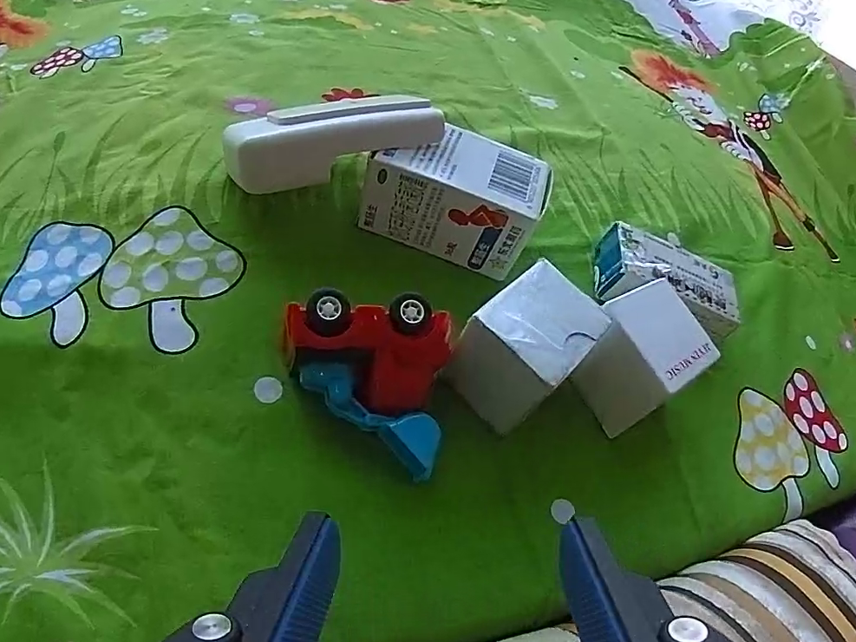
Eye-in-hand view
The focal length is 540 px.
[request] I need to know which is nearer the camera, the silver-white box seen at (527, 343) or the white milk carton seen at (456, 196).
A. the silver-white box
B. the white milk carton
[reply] A
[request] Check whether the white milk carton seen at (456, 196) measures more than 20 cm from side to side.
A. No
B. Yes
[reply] A
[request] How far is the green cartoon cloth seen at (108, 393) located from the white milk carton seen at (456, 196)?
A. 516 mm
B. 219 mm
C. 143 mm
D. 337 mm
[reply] C
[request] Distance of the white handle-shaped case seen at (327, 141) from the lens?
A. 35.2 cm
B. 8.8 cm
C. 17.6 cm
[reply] C
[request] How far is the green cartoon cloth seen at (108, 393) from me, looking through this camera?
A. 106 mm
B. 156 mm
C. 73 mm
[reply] B
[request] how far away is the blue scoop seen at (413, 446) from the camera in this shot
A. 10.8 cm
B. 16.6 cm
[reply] B
